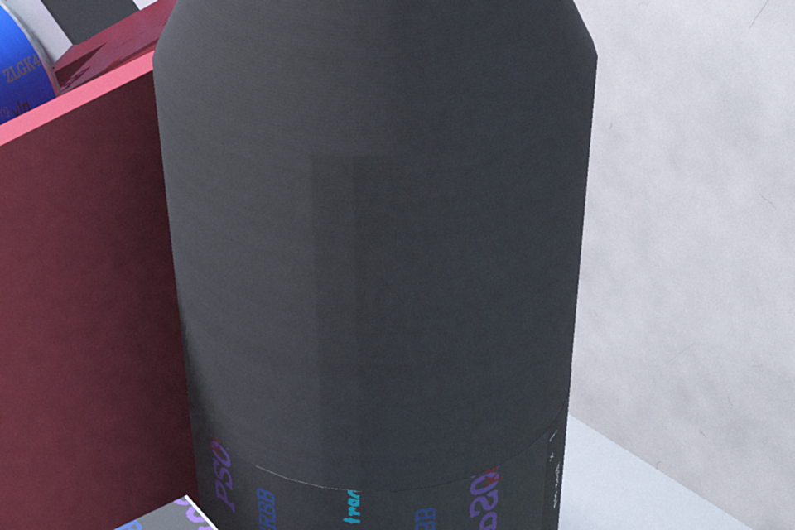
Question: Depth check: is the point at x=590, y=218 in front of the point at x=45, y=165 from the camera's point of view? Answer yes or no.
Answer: No.

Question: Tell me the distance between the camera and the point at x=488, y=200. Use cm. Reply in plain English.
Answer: The camera sees the point at x=488, y=200 at a depth of 24.7 cm.

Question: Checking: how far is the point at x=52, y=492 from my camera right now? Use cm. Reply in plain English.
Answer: The point at x=52, y=492 appears at a camera distance of 31.2 cm.

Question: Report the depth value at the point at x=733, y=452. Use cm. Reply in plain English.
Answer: From the viewpoint of this photo, the point at x=733, y=452 is 85.1 cm away.

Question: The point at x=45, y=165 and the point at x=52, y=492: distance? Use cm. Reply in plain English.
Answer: The point at x=45, y=165 and the point at x=52, y=492 are 8.0 cm apart.

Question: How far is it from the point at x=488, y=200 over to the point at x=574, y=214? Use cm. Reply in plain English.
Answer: The distance from the point at x=488, y=200 to the point at x=574, y=214 is 3.0 cm.

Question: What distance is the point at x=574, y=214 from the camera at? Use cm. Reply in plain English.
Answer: Seen from the camera, the point at x=574, y=214 lies at a depth of 27.1 cm.

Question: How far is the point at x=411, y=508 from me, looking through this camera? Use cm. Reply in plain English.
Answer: Relative to the camera, the point at x=411, y=508 sits at a depth of 28.2 cm.

